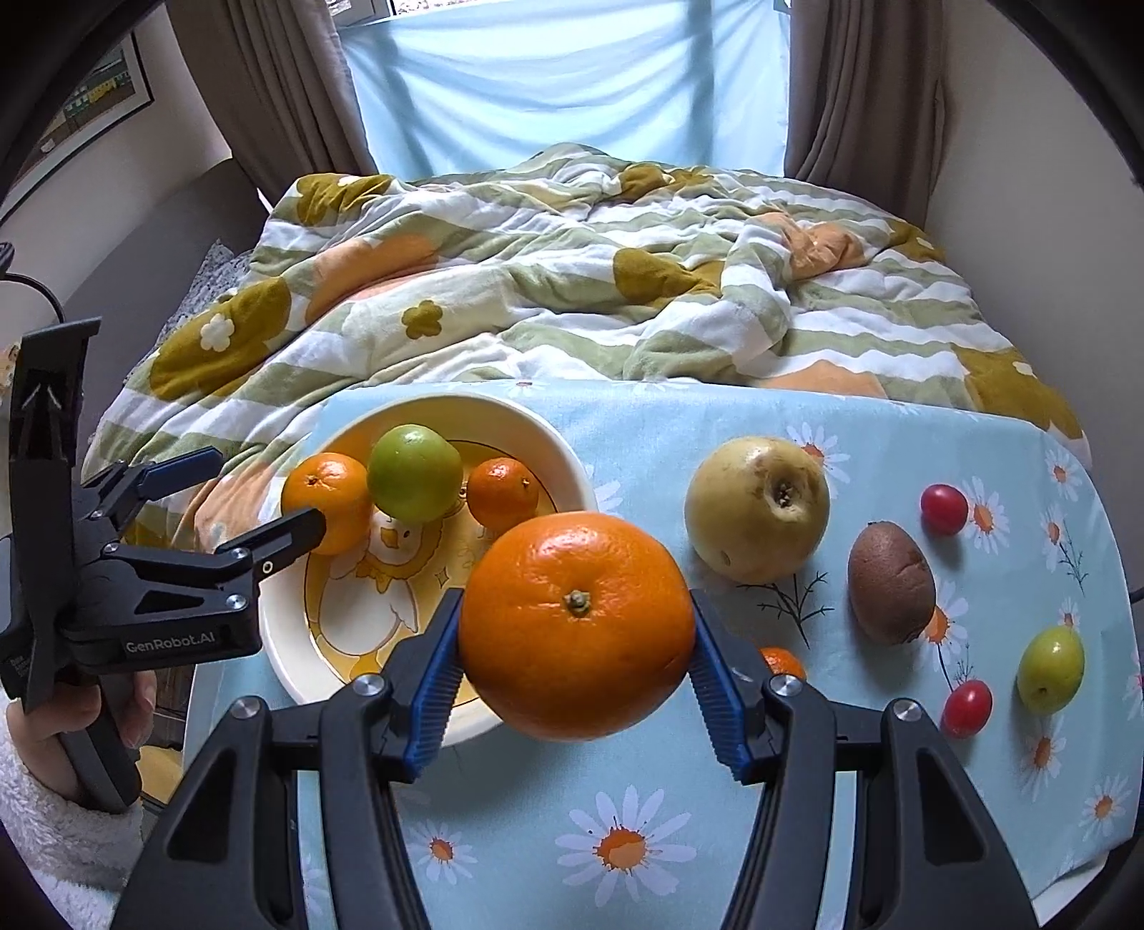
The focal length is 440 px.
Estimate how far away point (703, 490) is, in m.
0.19
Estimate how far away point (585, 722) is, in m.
0.09
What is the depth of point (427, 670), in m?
0.08
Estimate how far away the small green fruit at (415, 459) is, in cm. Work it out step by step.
Real span ≈ 5.1 cm
Endpoints: (415, 425), (415, 523)
Span in the image = 523 - 425 = 98 px
Depth = focal length × real span / span in the image = 440 × 5.1 / 98 = 22.9 cm
